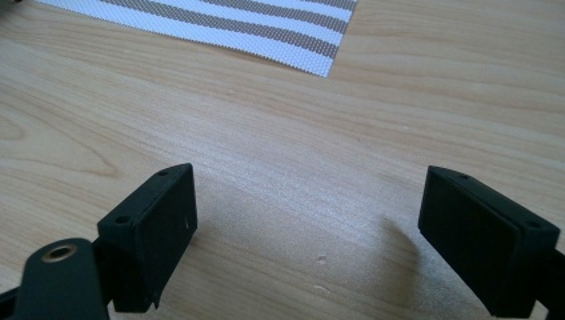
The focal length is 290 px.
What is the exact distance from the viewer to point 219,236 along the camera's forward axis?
0.350 feet

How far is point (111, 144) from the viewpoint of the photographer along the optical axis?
126mm

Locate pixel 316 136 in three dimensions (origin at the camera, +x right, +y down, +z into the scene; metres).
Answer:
(0.016, -0.010, 0.130)

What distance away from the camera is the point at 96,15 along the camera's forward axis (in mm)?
169

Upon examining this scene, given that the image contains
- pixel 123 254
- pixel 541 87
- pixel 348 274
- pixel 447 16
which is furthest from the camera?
pixel 447 16

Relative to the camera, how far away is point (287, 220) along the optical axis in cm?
11.1

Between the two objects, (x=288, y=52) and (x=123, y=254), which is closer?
(x=123, y=254)

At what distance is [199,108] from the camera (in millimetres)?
137

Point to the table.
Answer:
[201, 134]

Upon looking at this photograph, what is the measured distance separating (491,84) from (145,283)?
0.177 meters

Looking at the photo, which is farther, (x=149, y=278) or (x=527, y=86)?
(x=527, y=86)

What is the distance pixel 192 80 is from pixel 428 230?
0.124m

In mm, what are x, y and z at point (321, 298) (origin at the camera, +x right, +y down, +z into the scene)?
(13, 47, 97)

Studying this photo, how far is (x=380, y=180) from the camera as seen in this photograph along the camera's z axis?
0.120 metres

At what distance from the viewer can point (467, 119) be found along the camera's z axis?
138 millimetres

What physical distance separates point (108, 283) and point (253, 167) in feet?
0.228

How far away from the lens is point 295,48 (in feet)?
0.520

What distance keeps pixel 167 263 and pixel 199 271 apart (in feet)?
0.101
